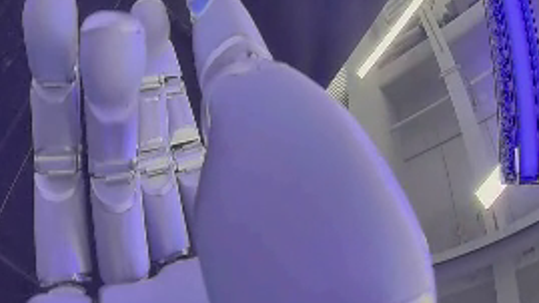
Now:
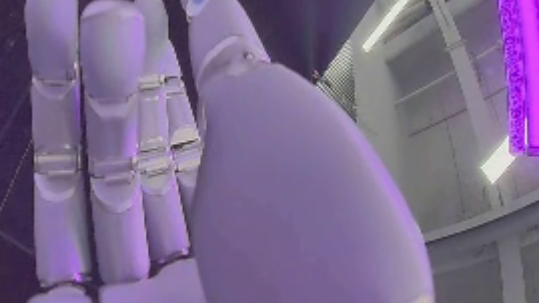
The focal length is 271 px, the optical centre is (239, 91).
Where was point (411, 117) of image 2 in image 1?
[406, 142]
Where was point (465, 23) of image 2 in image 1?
[459, 48]
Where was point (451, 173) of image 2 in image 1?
[446, 198]
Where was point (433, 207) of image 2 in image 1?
[429, 232]
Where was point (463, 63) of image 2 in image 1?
[457, 88]
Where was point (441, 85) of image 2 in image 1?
[436, 110]
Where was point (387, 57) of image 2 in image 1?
[382, 83]
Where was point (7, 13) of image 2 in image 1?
[5, 32]
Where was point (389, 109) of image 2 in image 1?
[384, 135]
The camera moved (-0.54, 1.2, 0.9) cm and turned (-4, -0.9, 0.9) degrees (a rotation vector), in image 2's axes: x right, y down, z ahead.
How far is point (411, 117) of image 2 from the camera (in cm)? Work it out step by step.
In image 1: (406, 142)
Lens distortion: too large to triangulate
Depth ~ 255.5 cm
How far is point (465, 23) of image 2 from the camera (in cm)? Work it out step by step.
In image 1: (459, 48)
Lens distortion: too large to triangulate
Depth ~ 217.4 cm
